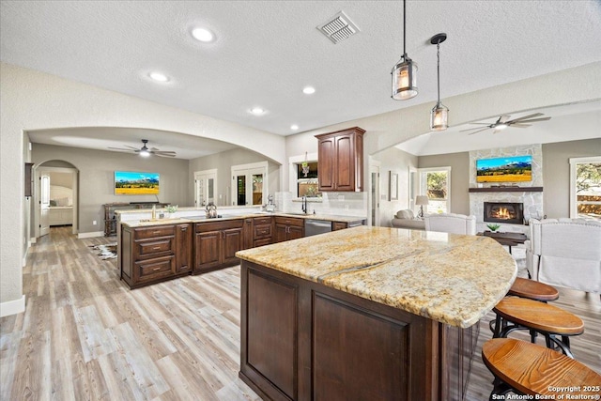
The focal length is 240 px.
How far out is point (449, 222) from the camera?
3625mm

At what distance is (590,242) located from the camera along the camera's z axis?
274 centimetres

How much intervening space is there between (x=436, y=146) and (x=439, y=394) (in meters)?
8.21

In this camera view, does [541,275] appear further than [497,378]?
Yes

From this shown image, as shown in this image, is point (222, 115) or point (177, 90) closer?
point (177, 90)

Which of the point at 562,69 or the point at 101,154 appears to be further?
the point at 101,154

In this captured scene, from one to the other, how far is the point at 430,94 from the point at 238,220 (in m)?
3.60

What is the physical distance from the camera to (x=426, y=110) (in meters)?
3.63

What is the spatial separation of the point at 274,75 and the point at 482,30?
1981mm

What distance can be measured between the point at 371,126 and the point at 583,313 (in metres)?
3.51

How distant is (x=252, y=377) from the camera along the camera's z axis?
5.19 feet

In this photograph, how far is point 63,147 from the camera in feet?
22.7

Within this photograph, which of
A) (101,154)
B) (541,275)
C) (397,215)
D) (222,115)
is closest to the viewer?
(541,275)

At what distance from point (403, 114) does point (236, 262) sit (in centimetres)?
380

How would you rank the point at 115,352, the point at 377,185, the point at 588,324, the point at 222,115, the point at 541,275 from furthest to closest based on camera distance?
the point at 377,185 > the point at 222,115 > the point at 541,275 > the point at 588,324 > the point at 115,352

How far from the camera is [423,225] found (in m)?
5.59

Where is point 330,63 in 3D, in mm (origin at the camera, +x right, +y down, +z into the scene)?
(310, -1436, 2539)

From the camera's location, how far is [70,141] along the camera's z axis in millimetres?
6324

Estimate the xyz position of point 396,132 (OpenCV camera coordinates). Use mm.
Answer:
(1572, -1104, 3961)

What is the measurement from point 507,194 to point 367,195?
5.18 m

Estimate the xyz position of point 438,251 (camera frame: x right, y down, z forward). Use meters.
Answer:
(0.93, 0.34, 1.64)

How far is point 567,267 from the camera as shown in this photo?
9.55ft

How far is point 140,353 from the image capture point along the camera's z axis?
77.1 inches
